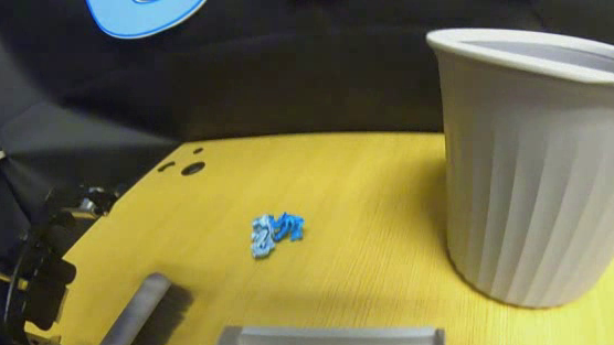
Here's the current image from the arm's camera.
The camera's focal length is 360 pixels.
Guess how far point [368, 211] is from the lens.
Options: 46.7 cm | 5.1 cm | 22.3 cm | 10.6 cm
46.7 cm
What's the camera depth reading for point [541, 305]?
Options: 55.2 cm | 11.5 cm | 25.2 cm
25.2 cm
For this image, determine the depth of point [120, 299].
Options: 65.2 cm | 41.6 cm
41.6 cm
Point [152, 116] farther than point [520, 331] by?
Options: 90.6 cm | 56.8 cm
56.8 cm
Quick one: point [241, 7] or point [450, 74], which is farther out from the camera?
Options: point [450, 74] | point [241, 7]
point [241, 7]
